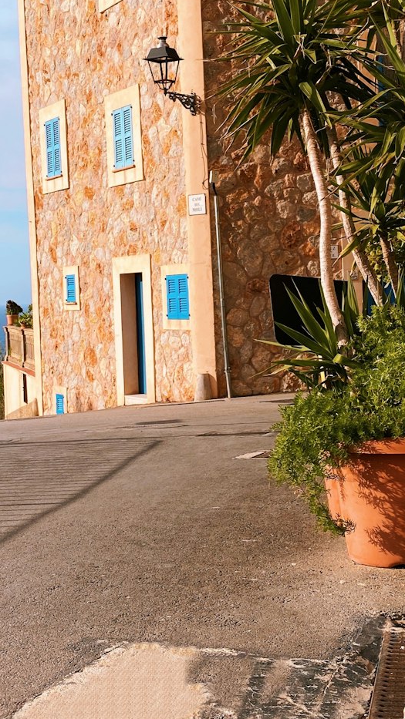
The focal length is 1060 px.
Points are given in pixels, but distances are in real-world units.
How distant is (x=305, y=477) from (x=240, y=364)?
980cm

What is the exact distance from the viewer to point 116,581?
5.45 m

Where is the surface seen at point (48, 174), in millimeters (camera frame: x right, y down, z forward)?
(-2912, -3497, 19891)

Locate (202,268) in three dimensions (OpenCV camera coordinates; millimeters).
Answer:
(0, -1308, 15161)

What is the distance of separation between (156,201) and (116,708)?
13.0 m

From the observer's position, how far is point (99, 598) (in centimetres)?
517

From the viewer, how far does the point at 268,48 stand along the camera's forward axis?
688 cm

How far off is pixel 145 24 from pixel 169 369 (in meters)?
5.35

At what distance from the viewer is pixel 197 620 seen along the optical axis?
187 inches

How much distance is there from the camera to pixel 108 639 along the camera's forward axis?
15.0ft

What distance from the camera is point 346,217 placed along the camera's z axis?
6876 millimetres

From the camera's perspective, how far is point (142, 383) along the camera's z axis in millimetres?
17388

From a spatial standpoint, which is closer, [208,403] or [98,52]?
[208,403]

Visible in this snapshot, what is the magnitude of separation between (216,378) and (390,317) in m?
9.23

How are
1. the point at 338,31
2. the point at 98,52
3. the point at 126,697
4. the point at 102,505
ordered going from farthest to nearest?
the point at 98,52 → the point at 338,31 → the point at 102,505 → the point at 126,697

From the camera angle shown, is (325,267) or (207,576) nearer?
(207,576)

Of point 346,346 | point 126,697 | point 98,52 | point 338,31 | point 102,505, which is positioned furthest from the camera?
point 98,52

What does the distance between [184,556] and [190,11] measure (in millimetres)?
10915

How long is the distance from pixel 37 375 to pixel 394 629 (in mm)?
16937

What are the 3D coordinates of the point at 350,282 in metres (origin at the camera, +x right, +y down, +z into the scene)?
(0.92, -0.48, 6.56)

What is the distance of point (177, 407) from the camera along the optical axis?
14.7 m

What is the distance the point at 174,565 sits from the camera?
5.69 metres

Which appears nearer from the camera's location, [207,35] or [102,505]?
[102,505]
